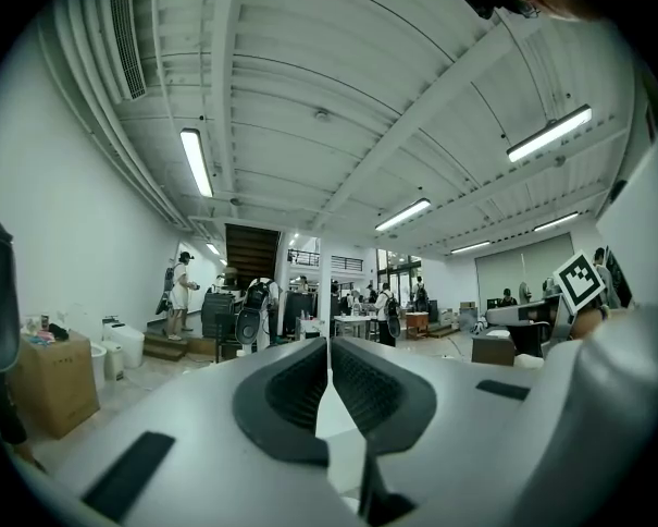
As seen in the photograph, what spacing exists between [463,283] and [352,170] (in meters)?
5.893

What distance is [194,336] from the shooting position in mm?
2310

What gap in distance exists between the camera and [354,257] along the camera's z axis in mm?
5750

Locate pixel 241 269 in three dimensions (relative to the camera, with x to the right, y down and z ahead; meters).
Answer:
(-2.175, 0.159, 3.801)

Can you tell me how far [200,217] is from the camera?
255.6 cm

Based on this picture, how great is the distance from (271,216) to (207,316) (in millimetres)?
2325

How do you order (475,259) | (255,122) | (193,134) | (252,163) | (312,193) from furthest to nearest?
(475,259) → (312,193) → (252,163) → (255,122) → (193,134)

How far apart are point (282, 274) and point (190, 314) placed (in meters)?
3.639

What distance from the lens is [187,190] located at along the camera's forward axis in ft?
6.976

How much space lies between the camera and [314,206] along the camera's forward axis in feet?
9.608

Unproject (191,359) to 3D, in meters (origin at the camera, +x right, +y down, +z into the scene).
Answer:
(-2.153, 1.550, 1.918)

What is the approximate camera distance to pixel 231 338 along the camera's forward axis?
7.939ft

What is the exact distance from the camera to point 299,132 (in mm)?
1416

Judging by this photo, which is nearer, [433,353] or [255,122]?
[255,122]

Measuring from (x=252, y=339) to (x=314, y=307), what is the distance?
1898 mm

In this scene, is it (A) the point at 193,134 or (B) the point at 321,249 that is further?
(B) the point at 321,249

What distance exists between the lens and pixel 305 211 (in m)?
3.119

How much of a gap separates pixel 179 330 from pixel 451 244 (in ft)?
23.164

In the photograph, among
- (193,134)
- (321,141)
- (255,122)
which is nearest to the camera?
(193,134)

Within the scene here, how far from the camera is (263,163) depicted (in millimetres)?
1845

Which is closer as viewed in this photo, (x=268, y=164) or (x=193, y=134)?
(x=193, y=134)

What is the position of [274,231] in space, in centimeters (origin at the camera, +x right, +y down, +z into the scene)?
(-127.3, -75.1, 367.3)

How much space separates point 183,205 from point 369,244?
440.1cm
